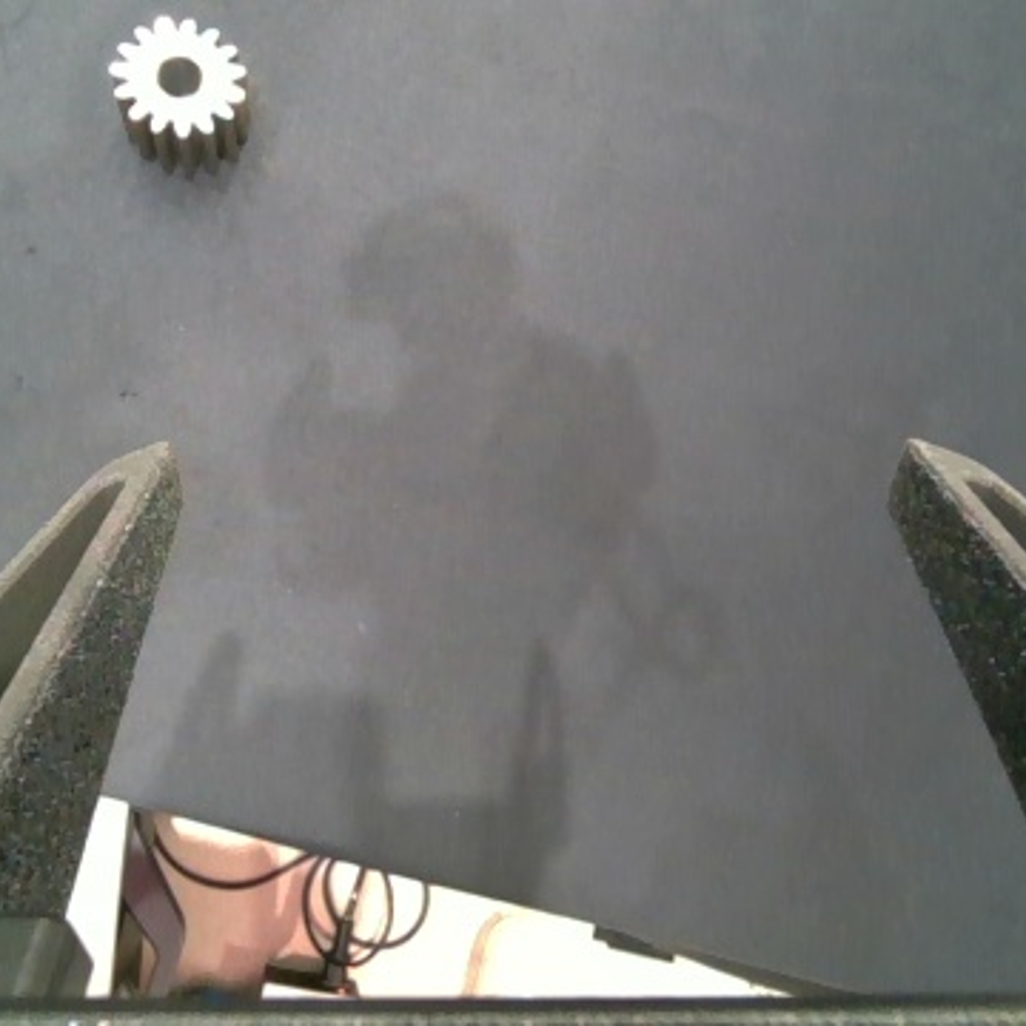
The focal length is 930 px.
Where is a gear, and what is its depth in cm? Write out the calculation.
Location: (183, 81)
Endpoints: (124, 114), (246, 73)
Apparent size = √((246 - 124)² + (114 - 73)²) = 129 px
Physical size ≈ 4.1 cm
Depth = focal length · physical size / apparent size = 930 · 4.1 / 129 = 29.6 cm
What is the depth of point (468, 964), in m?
1.064
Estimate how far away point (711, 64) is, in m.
0.363
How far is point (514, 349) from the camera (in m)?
0.332
